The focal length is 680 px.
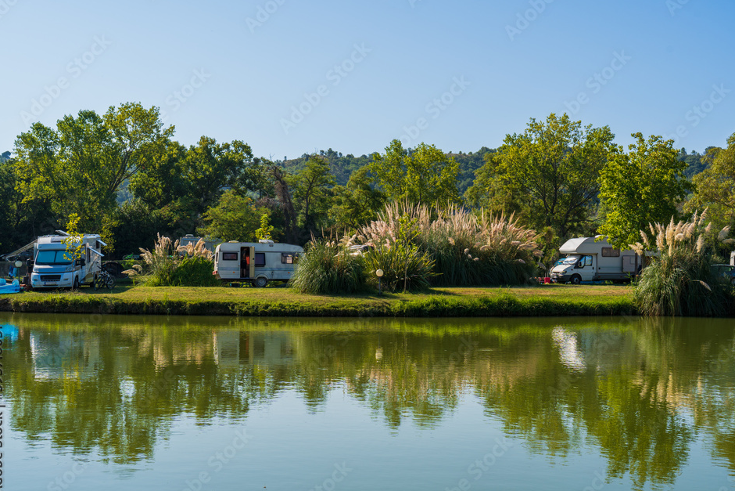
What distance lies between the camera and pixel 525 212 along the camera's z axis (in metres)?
50.3

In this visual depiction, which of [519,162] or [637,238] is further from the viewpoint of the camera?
[519,162]

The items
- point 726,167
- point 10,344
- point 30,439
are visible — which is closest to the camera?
point 30,439

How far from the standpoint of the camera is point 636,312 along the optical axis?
23.0m

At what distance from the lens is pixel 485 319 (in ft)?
70.0

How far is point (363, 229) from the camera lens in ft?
92.0

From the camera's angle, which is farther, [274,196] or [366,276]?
[274,196]

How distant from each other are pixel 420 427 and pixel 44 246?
23914 mm

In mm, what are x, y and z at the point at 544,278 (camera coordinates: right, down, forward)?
(9168, 1700, 35145)

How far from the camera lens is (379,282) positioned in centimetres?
2406

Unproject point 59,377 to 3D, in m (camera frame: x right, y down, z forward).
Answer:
(-5.15, 2.19, 11.37)

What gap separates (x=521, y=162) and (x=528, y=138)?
2360mm

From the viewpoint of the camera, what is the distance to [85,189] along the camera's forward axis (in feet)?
166

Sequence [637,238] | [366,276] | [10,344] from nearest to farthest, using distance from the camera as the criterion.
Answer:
[10,344] < [366,276] < [637,238]

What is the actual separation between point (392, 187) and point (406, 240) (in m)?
26.9

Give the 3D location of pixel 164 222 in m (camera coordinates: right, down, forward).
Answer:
(-15.89, -1.84, 53.32)

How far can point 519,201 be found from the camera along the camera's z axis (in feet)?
171

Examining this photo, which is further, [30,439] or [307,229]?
[307,229]

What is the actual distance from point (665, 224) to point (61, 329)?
26.9 meters

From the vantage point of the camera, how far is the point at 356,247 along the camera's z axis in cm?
2694

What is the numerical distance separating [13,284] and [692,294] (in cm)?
2386

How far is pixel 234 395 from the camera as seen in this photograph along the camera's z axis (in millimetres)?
10197

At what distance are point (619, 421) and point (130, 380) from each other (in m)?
7.48
